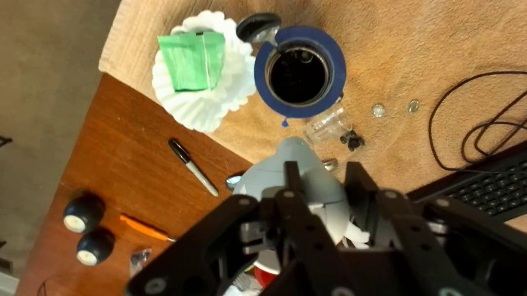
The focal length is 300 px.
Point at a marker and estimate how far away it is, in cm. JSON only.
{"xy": [193, 166], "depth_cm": 53.9}
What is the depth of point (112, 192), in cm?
59.3
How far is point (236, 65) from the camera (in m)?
0.44
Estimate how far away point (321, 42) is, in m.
0.34
